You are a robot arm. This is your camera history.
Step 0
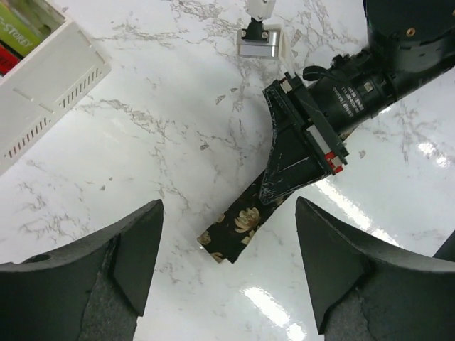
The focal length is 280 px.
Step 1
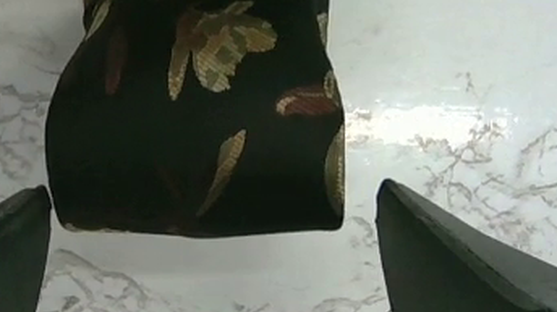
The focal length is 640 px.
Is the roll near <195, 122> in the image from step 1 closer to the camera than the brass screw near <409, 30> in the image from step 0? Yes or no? Yes
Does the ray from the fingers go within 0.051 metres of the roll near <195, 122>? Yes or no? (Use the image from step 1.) Yes
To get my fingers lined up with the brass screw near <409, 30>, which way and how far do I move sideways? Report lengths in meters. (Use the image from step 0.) 0.104 metres right
